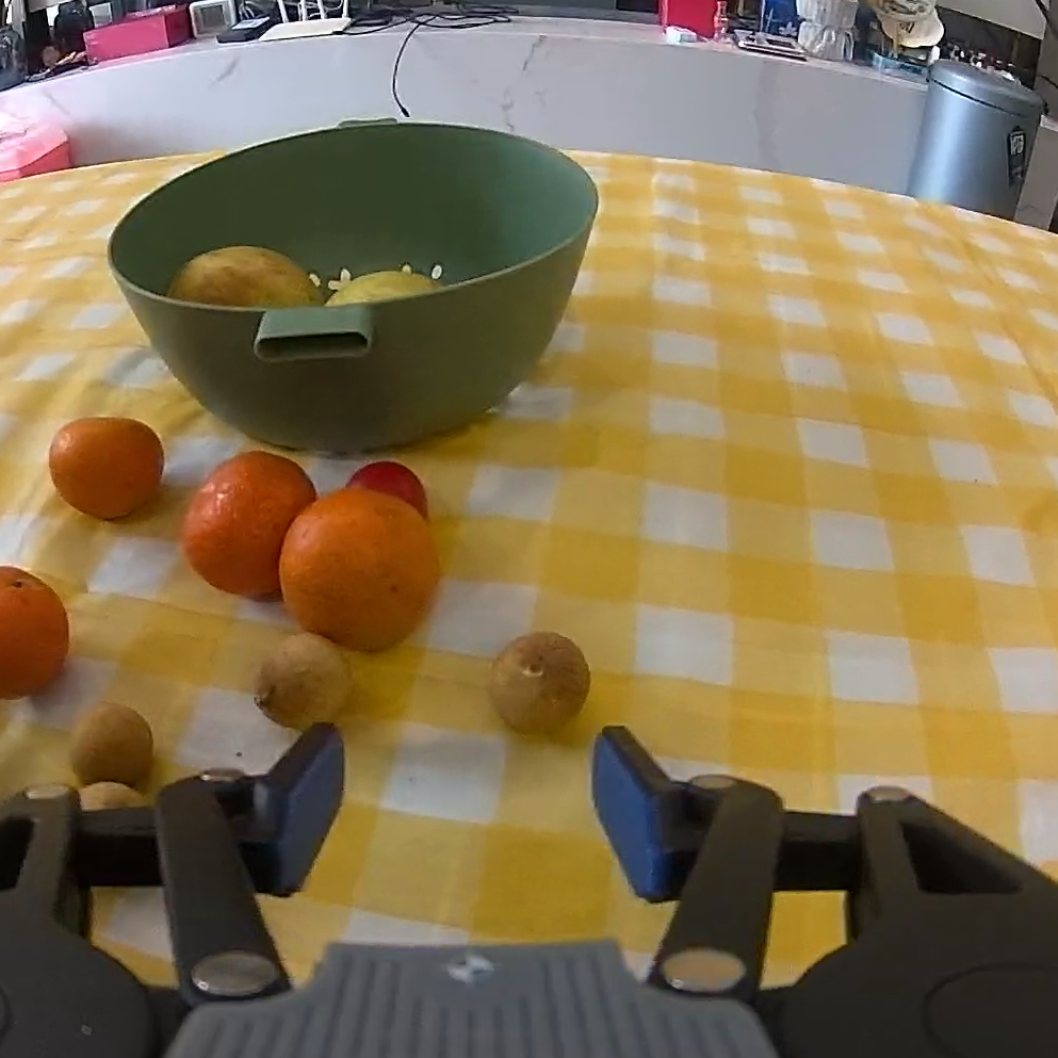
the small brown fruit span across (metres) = 0.027
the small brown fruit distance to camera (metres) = 0.207
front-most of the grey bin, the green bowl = green bowl
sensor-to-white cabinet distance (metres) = 1.483
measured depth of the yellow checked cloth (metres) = 0.289
